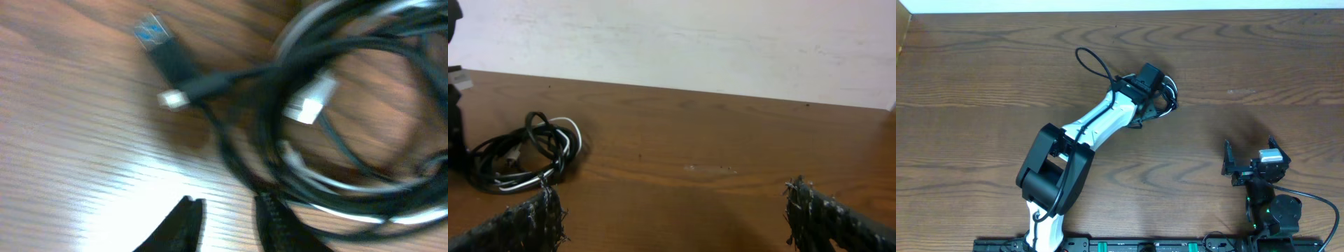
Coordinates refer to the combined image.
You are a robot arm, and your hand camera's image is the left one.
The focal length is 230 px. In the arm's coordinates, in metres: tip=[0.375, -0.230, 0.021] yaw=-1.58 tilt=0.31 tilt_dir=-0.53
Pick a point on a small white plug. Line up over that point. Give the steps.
Small white plug: pixel (307, 105)
Where the gripper would land: (215, 179)
Error right in the image ≈ 0.044 m
Error up in the image ≈ 0.041 m
Image right, in the arm's axes = (cos(yaw), sin(yaw)) = (cos(-1.58), sin(-1.58)) = (-0.009, -1.000)
Image up, in the arm's axes = (-sin(yaw), cos(yaw)) = (1.000, -0.009)
Move = error right × image right + error up × image up = 0.044 × (-0.009, -1.000) + 0.041 × (1.000, -0.009) = (0.041, -0.044) m
New position = tip + move = (0.375, -0.230) + (0.041, -0.044) = (0.416, -0.274) m
Distance to move = √(0.041² + (-0.044)²) = 0.060 m
Lined up before moving (within 0.02 m)? 0.060 ≥ 0.02, so no
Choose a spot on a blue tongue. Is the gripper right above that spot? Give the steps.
Blue tongue: pixel (151, 31)
Where the gripper would land: (215, 179)
Error right in the image ≈ -0.030 m
Error up in the image ≈ 0.074 m
Image right, in the arm's axes = (cos(yaw), sin(yaw)) = (cos(-1.58), sin(-1.58)) = (-0.009, -1.000)
Image up, in the arm's axes = (-sin(yaw), cos(yaw)) = (1.000, -0.009)
Move = error right × image right + error up × image up = -0.030 × (-0.009, -1.000) + 0.074 × (1.000, -0.009) = (0.074, 0.029) m
New position = tip + move = (0.375, -0.230) + (0.074, 0.029) = (0.449, -0.201) m
Distance to move = √(0.074² + 0.029²) = 0.079 m
Lined up (within 0.02 m)? 0.079 ≥ 0.02, so no
